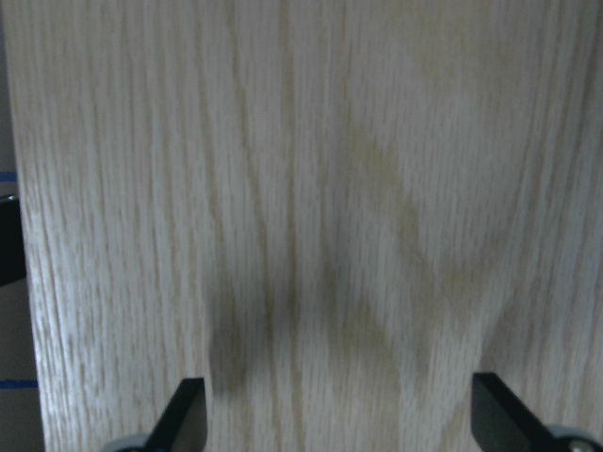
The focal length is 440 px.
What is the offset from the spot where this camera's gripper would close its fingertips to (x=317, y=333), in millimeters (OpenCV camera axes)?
(-6, -18, 5)

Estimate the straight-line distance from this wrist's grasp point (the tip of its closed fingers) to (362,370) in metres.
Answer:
0.013

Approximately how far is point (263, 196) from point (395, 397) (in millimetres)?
93

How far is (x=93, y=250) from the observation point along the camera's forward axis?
0.158 m

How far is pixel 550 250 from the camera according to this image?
0.161 m

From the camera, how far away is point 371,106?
0.497 ft

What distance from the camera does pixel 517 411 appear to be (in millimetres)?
119

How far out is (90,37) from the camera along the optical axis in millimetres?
146

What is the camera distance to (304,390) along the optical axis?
169 millimetres

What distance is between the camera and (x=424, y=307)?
16.4 centimetres

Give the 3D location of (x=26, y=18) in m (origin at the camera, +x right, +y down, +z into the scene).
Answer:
(-0.092, -0.069, 0.144)

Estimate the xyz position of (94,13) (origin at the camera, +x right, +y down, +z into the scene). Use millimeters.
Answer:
(-69, -71, 144)

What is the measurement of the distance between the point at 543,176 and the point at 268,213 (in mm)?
100

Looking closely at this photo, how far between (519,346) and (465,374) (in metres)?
0.024

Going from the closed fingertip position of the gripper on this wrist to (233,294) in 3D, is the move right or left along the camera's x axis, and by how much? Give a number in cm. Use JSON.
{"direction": "left", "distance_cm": 3.8}

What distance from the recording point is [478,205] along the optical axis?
15.8 cm

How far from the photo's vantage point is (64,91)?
5.85 inches

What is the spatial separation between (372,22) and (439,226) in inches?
2.93

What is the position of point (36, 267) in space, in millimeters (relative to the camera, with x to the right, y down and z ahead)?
(-97, 15, 159)

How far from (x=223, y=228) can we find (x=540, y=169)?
0.378 feet

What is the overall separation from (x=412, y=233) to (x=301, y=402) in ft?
0.256
